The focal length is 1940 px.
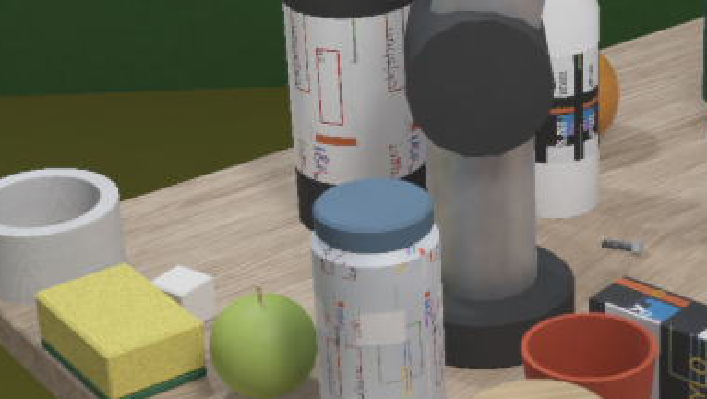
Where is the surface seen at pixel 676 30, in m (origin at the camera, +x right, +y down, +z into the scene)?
(0.265, -0.138, 1.585)

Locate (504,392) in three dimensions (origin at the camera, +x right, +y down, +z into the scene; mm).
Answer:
(67, 86, 866)

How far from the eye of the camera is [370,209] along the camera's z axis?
999 mm

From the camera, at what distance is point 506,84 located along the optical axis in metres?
1.046

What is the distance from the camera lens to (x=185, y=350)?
1115mm

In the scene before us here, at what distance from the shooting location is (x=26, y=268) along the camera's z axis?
1.210 meters

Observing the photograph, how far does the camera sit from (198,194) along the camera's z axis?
1353 mm

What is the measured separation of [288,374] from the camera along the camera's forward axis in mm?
1077

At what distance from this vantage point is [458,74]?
3.425ft

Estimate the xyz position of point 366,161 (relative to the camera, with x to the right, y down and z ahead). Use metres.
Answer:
(0.008, -0.024, 1.251)

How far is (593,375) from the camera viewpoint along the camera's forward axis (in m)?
0.986

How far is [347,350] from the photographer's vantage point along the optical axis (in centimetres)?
101.1
